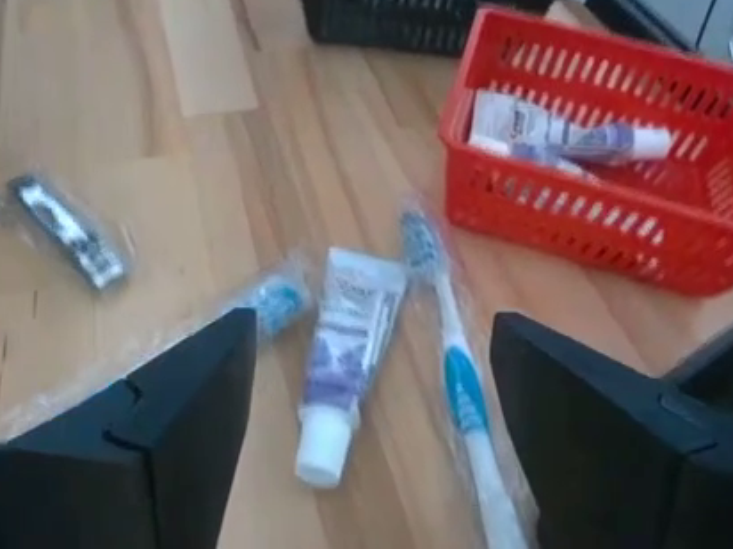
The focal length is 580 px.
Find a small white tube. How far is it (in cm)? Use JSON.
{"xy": [365, 279], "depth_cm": 24.4}
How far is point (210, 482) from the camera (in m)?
0.079
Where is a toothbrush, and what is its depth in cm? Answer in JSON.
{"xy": [426, 253], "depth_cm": 24.9}
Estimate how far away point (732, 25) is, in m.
2.039
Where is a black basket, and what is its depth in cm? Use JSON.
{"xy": [410, 16], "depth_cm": 33.5}
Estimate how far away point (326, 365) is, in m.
0.205
